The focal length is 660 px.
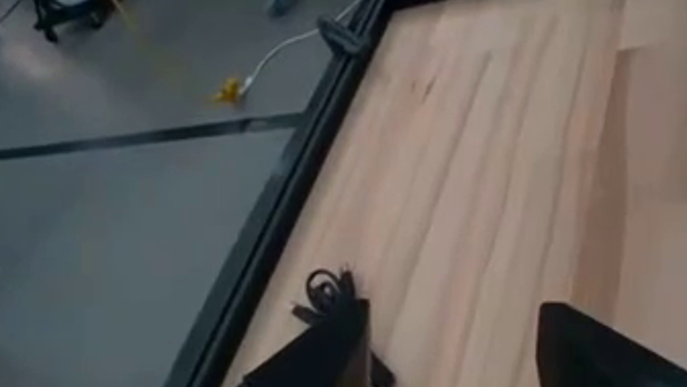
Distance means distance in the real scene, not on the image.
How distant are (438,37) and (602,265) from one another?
32.1 centimetres

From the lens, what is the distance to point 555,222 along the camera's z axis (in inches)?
17.16

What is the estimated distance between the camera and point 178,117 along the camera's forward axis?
2.715 meters

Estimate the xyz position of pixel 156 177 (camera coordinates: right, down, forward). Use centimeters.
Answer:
(-67.2, -5.7, 248.5)

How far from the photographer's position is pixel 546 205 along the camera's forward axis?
1.469ft

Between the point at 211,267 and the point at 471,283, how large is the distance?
5.323ft

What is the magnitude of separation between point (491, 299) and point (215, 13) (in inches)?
118.97

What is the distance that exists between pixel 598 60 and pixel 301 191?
0.884 feet

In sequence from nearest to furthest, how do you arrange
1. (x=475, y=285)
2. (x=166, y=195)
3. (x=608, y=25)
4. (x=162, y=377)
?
(x=475, y=285) < (x=608, y=25) < (x=162, y=377) < (x=166, y=195)

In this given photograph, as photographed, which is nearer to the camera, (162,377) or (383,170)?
(383,170)

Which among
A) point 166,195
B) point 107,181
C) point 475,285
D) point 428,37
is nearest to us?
point 475,285

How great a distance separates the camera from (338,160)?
600 millimetres

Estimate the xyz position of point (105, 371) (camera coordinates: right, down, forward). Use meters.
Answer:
(-0.666, 0.503, 1.909)

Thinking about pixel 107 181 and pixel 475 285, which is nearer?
pixel 475 285

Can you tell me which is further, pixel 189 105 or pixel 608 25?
pixel 189 105

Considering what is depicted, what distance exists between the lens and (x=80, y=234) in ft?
8.137

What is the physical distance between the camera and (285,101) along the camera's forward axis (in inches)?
94.70

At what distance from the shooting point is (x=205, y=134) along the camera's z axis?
2521 mm

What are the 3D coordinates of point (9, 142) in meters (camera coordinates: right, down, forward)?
(-1.609, -0.243, 3.374)

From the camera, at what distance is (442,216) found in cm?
49.2

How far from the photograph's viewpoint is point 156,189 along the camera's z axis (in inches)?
95.68

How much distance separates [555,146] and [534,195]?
1.84 inches

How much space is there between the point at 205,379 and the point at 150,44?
10.184ft
